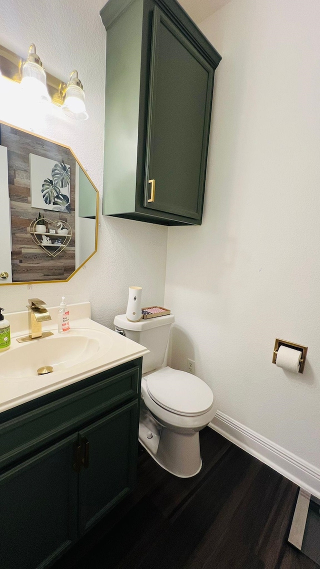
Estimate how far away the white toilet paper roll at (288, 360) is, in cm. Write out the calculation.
Endpoints: (276, 355), (300, 363)
Real span ≈ 13.3 cm
Span in pixels = √((300 - 276)² + (363 - 355)²) = 25 px
Focal length ≈ 240 px
Depth = focal length × real span / span in pixels = 240 × 13.3 / 25 = 127.7 cm
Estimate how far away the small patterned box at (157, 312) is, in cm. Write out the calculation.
Endpoints: (141, 315), (169, 310)
Real span ≈ 19.7 cm
Span in pixels = √((169 - 141)² + (315 - 310)²) = 28 px
Depth = focal length × real span / span in pixels = 240 × 19.7 / 28 = 168.9 cm
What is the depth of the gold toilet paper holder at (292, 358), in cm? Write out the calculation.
Endpoints: (273, 352), (305, 361)
Real span ≈ 18.5 cm
Span in pixels = √((305 - 273)² + (361 - 352)²) = 33 px
Depth = focal length × real span / span in pixels = 240 × 18.5 / 33 = 134.5 cm
